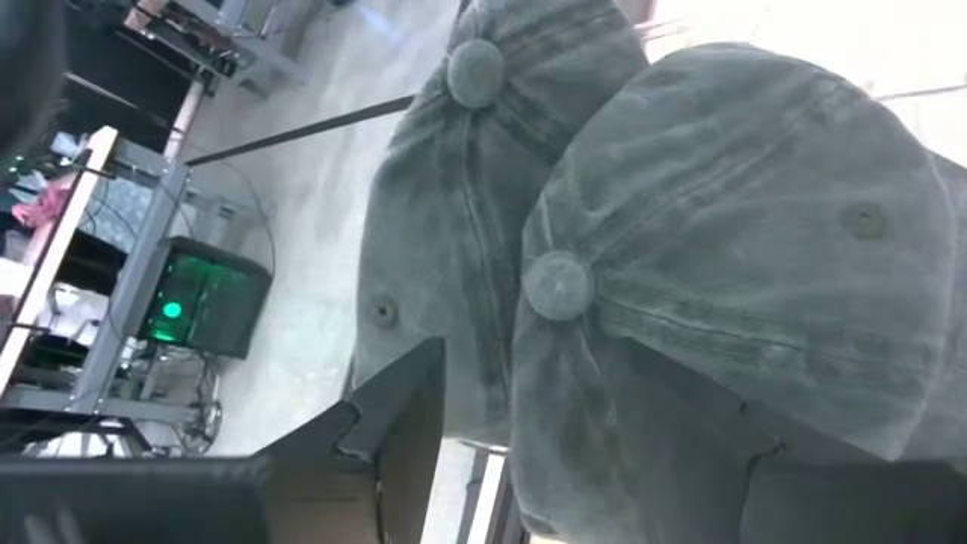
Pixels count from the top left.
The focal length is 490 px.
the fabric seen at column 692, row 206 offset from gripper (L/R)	right by 4.1 cm
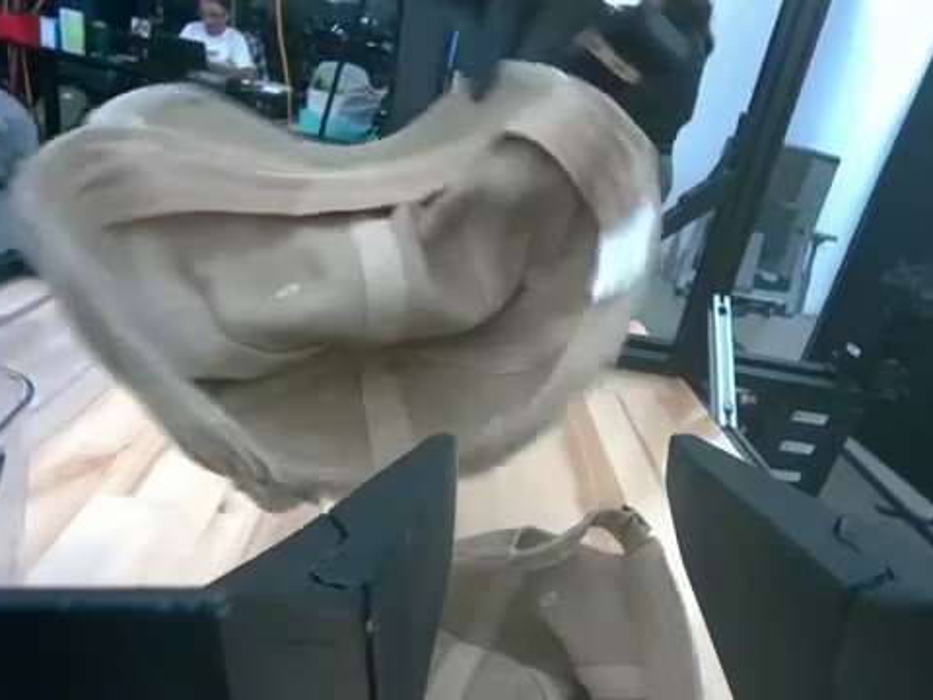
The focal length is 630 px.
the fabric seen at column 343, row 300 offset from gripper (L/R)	left by 6.3 cm
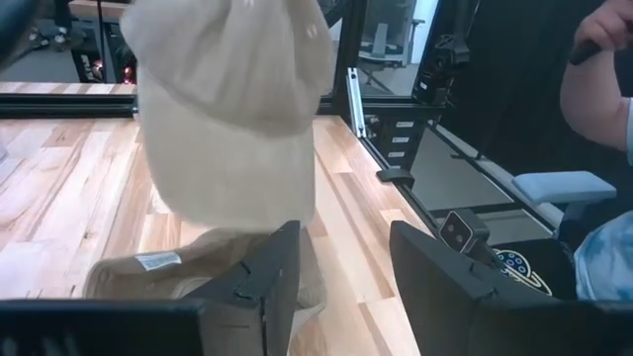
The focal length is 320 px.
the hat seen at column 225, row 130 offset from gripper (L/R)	left by 7.1 cm
